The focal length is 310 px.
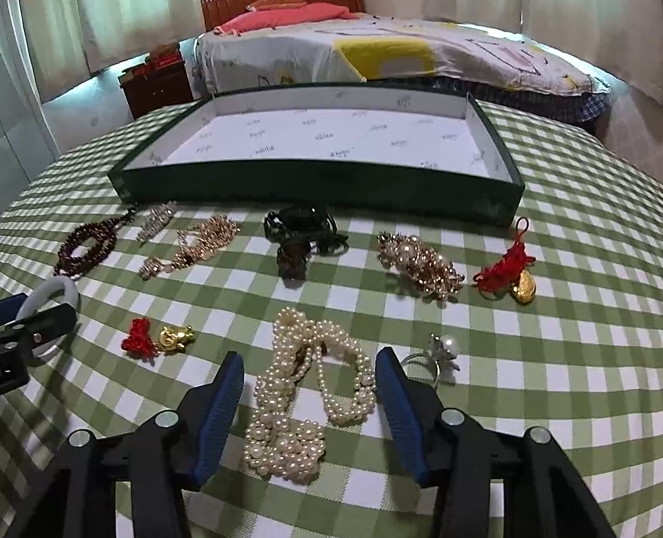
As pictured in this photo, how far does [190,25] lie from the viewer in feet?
5.17

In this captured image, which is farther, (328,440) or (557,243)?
(557,243)

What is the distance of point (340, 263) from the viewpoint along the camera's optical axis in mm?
173

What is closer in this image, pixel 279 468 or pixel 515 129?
pixel 279 468

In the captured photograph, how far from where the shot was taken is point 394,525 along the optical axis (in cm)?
8.3

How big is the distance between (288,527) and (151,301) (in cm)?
14.1

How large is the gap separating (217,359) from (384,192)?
13.6cm

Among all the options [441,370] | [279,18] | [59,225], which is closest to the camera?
[441,370]

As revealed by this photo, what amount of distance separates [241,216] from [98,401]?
0.15m

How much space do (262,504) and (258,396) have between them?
45 millimetres

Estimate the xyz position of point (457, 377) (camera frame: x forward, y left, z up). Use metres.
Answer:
(0.123, -0.056, -0.046)

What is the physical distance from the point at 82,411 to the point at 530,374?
22.5 centimetres

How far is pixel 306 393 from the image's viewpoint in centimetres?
12.3

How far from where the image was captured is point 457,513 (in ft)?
0.14

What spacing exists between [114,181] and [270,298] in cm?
19.8

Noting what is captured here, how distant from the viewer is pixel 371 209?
0.20 metres

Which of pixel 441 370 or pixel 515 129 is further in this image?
pixel 515 129

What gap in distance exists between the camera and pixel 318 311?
152 millimetres

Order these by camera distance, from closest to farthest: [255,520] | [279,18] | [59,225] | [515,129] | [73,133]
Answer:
[255,520], [59,225], [515,129], [279,18], [73,133]

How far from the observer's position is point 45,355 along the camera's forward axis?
0.13 m

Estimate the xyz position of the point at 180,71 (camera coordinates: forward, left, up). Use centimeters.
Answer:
(159.8, 97.0, 134.4)

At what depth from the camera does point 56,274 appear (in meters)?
0.18

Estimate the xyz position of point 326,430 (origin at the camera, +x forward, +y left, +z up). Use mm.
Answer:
(112, 1, -64)
